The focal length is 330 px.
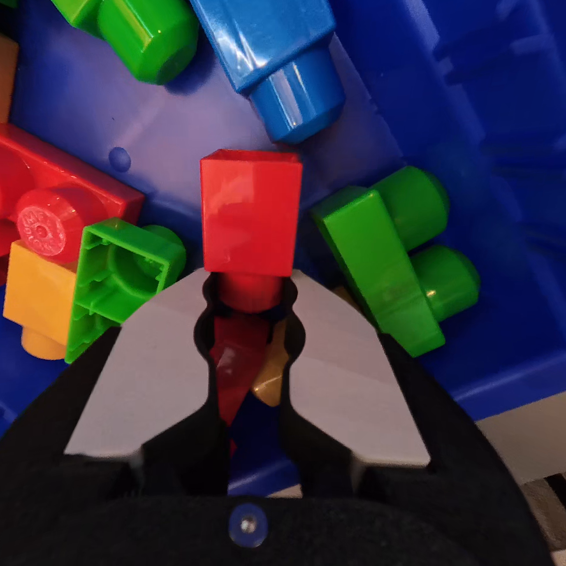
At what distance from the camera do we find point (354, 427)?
69 millimetres

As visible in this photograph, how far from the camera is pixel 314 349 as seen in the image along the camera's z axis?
0.289 ft

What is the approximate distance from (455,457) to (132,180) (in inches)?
5.65

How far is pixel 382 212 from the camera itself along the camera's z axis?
108 millimetres

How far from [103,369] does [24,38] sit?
13.3 cm

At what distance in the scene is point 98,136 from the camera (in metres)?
0.13

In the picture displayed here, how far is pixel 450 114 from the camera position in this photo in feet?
0.29

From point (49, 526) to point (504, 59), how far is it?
0.364 feet

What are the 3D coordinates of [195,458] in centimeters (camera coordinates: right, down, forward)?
(-2.0, 4.0, 7.1)

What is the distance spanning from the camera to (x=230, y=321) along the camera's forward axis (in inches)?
5.55

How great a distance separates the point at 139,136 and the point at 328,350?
112mm

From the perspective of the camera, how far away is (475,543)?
53 millimetres

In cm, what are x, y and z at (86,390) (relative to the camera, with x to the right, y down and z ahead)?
(-4.4, 2.4, 6.9)

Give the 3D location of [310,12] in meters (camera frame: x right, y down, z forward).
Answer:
(0.007, -0.069, 0.090)

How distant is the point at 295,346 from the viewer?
10.1 cm

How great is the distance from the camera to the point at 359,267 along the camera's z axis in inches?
4.52

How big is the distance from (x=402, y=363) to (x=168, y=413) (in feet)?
0.19

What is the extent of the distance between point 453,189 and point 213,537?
0.11 m
